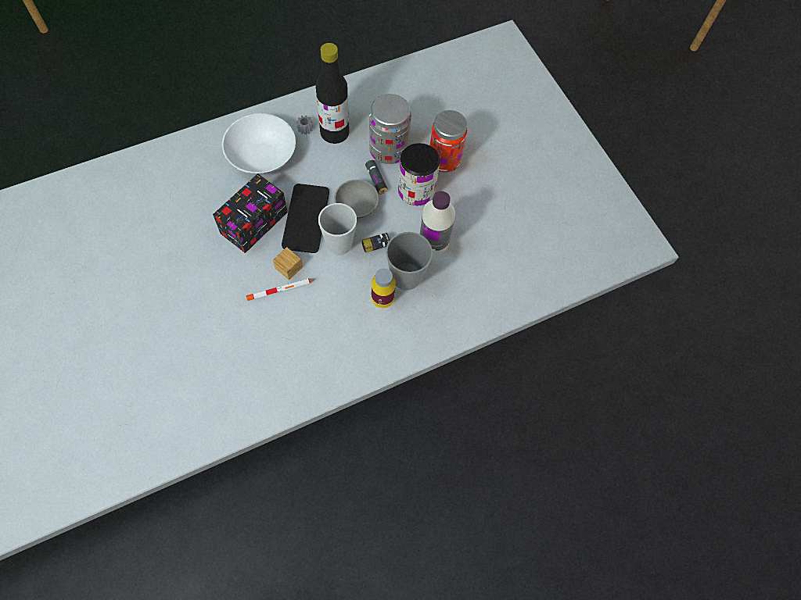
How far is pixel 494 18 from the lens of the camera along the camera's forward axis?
2.58m

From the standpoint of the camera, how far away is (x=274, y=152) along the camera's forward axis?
4.603 ft

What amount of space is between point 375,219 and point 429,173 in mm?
150

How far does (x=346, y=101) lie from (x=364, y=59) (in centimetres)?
123.6

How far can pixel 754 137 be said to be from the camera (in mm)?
2404

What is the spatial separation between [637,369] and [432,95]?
105.0 centimetres

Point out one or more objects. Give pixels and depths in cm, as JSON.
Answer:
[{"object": "bottle", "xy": [438, 222], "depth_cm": 122.6}, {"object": "bowl", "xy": [357, 197], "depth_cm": 136.8}]

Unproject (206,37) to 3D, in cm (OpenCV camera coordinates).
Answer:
(-69.4, -93.8, 248.3)

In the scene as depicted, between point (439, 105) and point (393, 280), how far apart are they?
466 millimetres

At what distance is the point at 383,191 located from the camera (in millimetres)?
1368

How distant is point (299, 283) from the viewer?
1281 mm

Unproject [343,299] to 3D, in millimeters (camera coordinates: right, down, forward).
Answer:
(-105, -1, 1281)

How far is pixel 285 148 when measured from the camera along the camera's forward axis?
1397 mm

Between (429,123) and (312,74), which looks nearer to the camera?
(429,123)

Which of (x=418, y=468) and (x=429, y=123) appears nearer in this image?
(x=429, y=123)

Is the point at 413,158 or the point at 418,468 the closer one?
the point at 413,158

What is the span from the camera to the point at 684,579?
1803 millimetres

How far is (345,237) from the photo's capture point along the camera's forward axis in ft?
4.08
